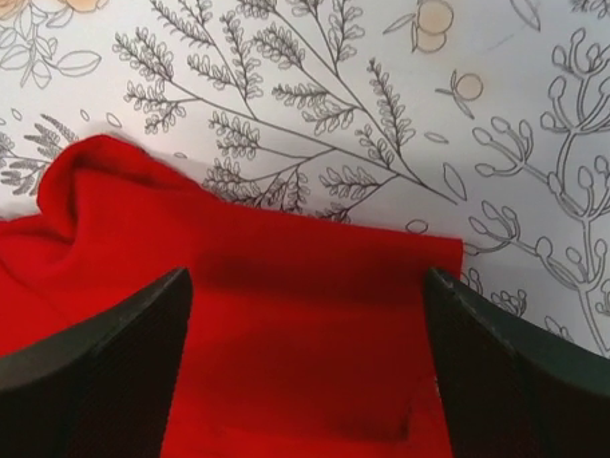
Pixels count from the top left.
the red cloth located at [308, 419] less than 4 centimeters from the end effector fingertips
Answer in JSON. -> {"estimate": false}
